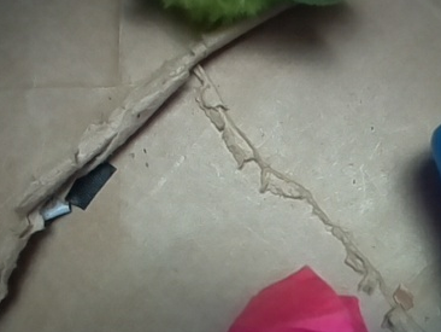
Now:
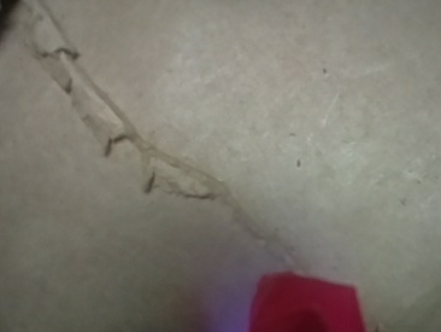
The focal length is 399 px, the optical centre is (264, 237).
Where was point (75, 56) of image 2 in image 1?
[226, 109]
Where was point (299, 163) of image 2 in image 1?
[354, 182]
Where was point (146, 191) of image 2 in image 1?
[262, 192]
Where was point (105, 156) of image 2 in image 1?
[239, 169]
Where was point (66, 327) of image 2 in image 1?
[206, 270]
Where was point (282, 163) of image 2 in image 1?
[344, 181]
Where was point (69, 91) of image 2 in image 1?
[221, 130]
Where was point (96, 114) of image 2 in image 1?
[236, 145]
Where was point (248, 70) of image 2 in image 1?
[327, 125]
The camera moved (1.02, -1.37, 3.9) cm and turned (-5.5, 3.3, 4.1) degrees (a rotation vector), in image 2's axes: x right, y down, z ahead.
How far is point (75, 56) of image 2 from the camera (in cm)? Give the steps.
Match in image 1: (226, 109)
Lens distortion: too large to triangulate
Estimated depth ≈ 5.8 cm
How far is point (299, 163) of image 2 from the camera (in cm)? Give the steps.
Match in image 1: (354, 182)
Lens distortion: small
Corrected for the turn = (354, 182) rotated by (5.5, -3.3, -4.1) degrees = (326, 138)
Shift in x = 326 - 299 = 27 px
Pixels from centre = 326 - 264 = 62 px
Depth = (focal length · move right - pixels from centre · move ahead) / shift = (399 · 1.02 - 62 · 3.9) / 27 = (406.98 - 241.8) / 27 = 165.18 / 27 = 6.1 cm
